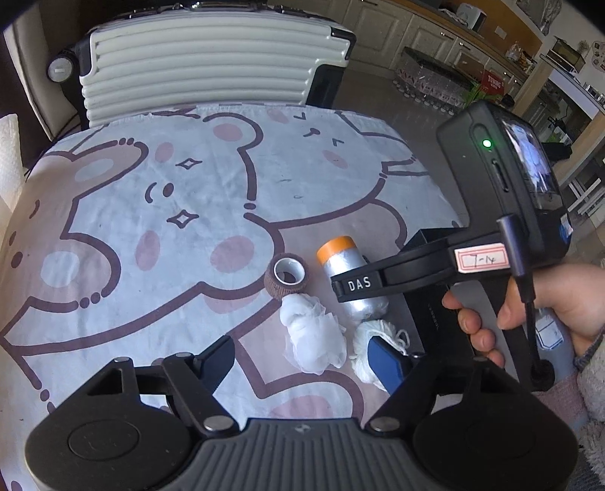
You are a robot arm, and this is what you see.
> how far apart the bear-print cloth-covered table near (151, 234) and the brown bandage roll near (286, 277)
Reply in plain English.
It comes to 16.2 centimeters.
> how far apart the surface at (222, 294) and the surface at (327, 216)
Reply in plain English.
It comes to 16.6 centimeters.
> how far apart the surface at (174, 79) and the surface at (289, 355)
Reply in plain English.
It comes to 46.1 centimeters.
> how far apart the surface at (120, 332) and the surface at (351, 308)
Reply in plain English.
It comes to 22.8 centimeters.
> How far does the bear-print cloth-covered table near (151, 234) lie from the point of view of this shot? Reply in plain English.
The depth is 28.4 centimeters.
> What's the distance from my viewpoint to the surface at (289, 355)? Reply in plain English.
It's about 25.7 centimeters away.
> What's the z-distance of the brown bandage roll near (286, 277) from the camera? Reply in plain English.
Roughly 27.6 centimeters.
> how far away is the surface at (150, 89) from the camera in this shot
Reply in plain English.
Depth: 34.8 centimeters.
